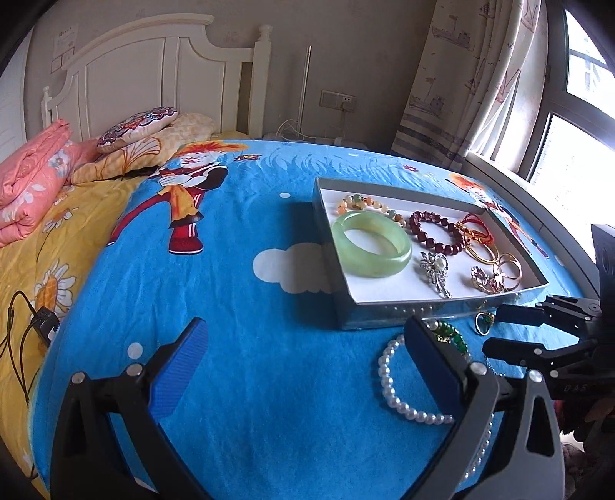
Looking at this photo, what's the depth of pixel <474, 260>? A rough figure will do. 23cm
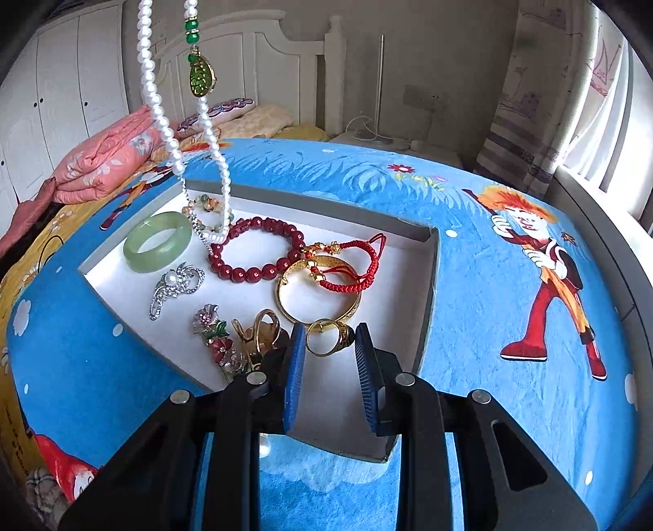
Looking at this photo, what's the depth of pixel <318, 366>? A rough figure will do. 14cm
